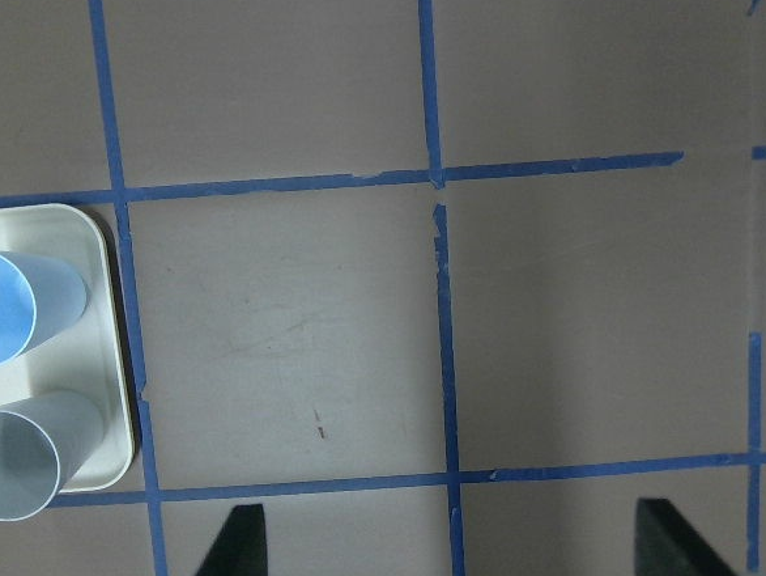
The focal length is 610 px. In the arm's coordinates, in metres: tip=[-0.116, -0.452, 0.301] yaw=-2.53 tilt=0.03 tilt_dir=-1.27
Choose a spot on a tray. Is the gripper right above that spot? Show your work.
Tray: at (80, 360)
Spot straight below the gripper: (414, 338)
Offset right in the image ≈ -0.260 m
Offset up in the image ≈ -0.012 m
Image right, in the arm's axes = (cos(yaw), sin(yaw)) = (cos(-2.53), sin(-2.53)) = (-0.819, -0.574)
Image up, in the arm's axes = (-sin(yaw), cos(yaw)) = (0.574, -0.819)
Move = offset right × image right + offset up × image up = -0.260 × (-0.819, -0.574) + (-0.012) × (0.574, -0.819) = (0.206, 0.159) m
New position = tip + move = (-0.116, -0.452) + (0.206, 0.159) = (0.090, -0.293) m
Distance to move = √(0.206² + 0.159²) = 0.260 m
Lined up (within 0.02 m)? 0.260 ≥ 0.02, so no
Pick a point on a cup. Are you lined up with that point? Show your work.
Cup: at (32, 445)
Spot straight below the gripper: (414, 338)
Offset right in the image ≈ -0.292 m
Offset up in the image ≈ -0.073 m
Image right, in the arm's axes = (cos(yaw), sin(yaw)) = (cos(-2.53), sin(-2.53)) = (-0.819, -0.574)
Image up, in the arm's axes = (-sin(yaw), cos(yaw)) = (0.574, -0.819)
Move = offset right × image right + offset up × image up = -0.292 × (-0.819, -0.574) + (-0.073) × (0.574, -0.819) = (0.197, 0.227) m
New position = tip + move = (-0.116, -0.452) + (0.197, 0.227) = (0.081, -0.225) m
Distance to move = √(0.197² + 0.227²) = 0.301 m
Lined up (within 0.02 m)? 0.301 ≥ 0.02, so no
